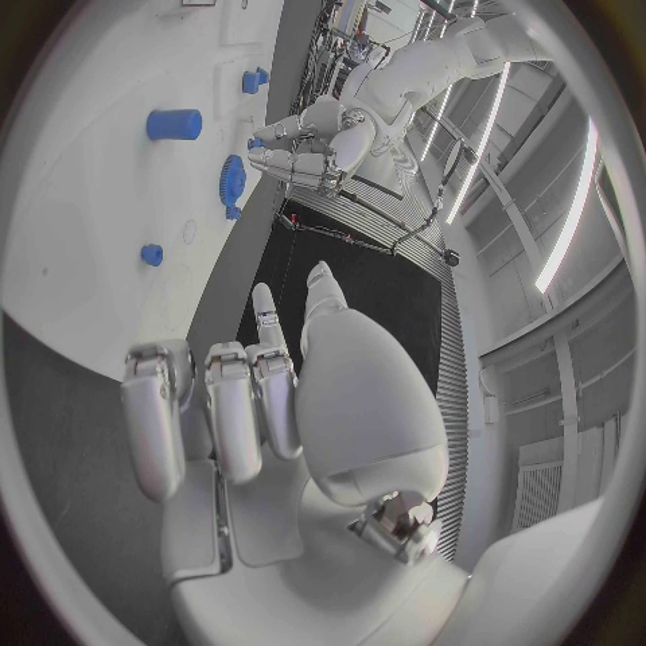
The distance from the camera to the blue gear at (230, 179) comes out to 207 millimetres.
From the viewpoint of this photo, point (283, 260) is 892 millimetres away.
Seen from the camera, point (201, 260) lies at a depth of 220 millimetres.
